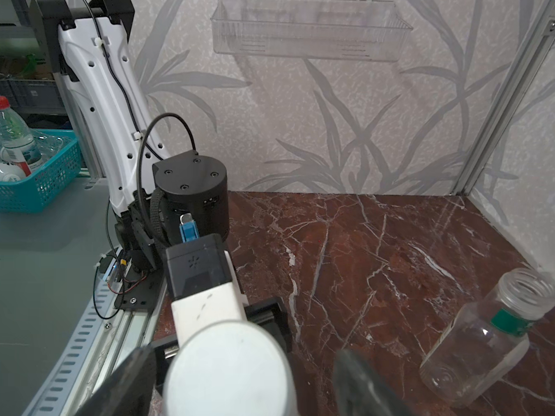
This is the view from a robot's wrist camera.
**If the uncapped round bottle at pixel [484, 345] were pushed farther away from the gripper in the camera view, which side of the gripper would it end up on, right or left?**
Right.

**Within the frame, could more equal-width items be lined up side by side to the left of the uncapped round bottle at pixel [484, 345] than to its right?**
Yes.

